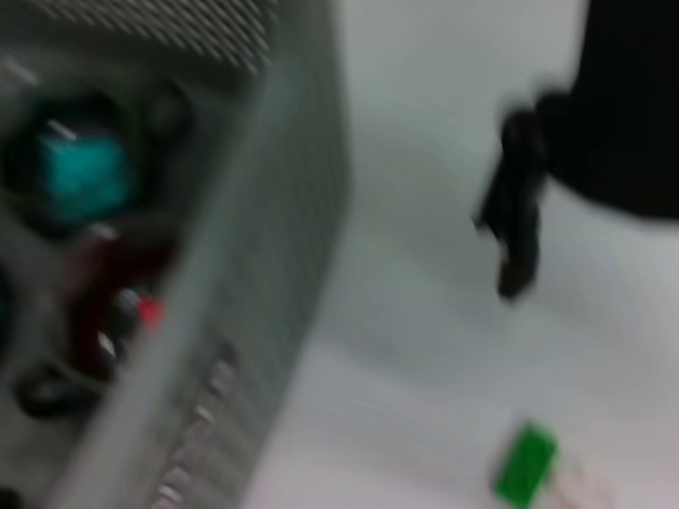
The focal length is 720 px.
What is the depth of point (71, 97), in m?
0.37
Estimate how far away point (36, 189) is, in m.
0.35
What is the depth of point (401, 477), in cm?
31.1
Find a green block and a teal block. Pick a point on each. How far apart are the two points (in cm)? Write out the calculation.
Green block: pixel (524, 464), depth ≈ 30.7 cm
Teal block: pixel (81, 172), depth ≈ 35.5 cm
Gap across the image ≈ 24.3 cm
Depth gap = 35.5 - 30.7 = 4.8 cm
Total distance = √(gap across the image² + depth gap²) = √(24.3² + 4.8²) = 24.8 cm
